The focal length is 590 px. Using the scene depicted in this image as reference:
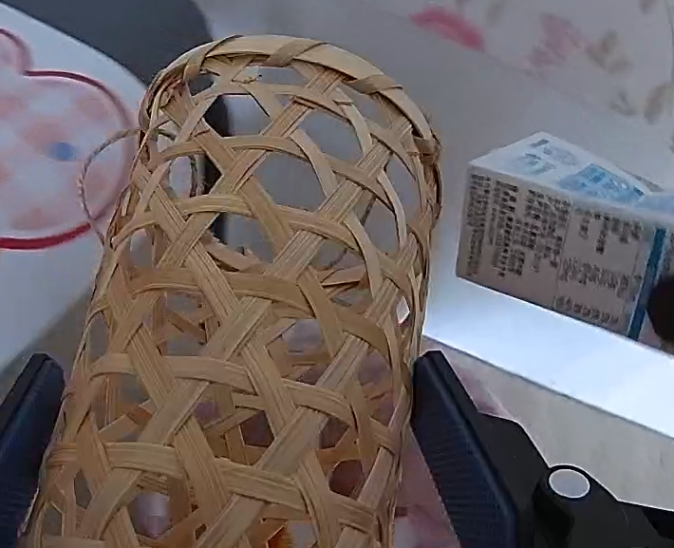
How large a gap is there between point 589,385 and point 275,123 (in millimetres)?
849

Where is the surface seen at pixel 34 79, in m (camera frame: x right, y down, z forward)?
(-0.131, -0.085, 0.222)

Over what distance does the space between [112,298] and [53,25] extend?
224 mm

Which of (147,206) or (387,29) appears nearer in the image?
(147,206)

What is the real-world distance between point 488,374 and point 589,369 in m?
0.156

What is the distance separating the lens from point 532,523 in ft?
0.246

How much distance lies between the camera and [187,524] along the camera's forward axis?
78 mm

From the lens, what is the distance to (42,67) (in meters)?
0.228

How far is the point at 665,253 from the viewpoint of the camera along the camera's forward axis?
0.139 meters

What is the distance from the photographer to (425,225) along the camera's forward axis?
123mm

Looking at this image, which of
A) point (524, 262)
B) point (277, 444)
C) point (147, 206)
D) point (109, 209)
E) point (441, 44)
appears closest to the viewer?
point (277, 444)

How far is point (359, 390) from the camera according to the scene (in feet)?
0.316

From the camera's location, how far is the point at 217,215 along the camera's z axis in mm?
103

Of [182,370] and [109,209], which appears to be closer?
[182,370]

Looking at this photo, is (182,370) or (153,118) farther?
(153,118)

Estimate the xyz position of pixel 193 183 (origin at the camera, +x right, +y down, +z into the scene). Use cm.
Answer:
(-2.8, -1.8, 11.3)

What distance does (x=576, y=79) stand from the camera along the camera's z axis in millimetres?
516

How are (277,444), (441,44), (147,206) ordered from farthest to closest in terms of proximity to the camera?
(441,44) → (147,206) → (277,444)

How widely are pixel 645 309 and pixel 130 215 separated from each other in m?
0.132

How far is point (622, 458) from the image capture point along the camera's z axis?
2.710 ft

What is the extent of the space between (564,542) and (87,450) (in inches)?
2.78

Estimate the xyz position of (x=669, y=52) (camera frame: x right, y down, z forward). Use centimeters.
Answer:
(33.0, -19.7, 46.9)
